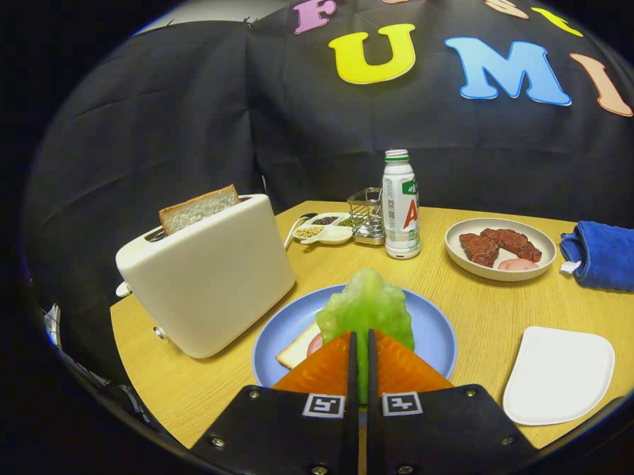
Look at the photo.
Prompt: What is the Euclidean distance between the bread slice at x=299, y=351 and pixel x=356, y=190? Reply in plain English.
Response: The distance from the bread slice at x=299, y=351 to pixel x=356, y=190 is 64.1 centimetres.

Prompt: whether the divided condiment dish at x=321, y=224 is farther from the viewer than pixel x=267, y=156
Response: No.

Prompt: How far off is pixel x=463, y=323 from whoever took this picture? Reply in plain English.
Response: Looking through the camera, pixel x=463, y=323 is about 21.9 centimetres away.

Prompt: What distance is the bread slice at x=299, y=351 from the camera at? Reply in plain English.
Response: The bread slice at x=299, y=351 has a depth from the camera of 21.3 centimetres.

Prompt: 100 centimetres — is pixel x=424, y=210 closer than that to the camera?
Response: Yes.

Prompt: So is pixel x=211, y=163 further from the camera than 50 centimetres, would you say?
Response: Yes.

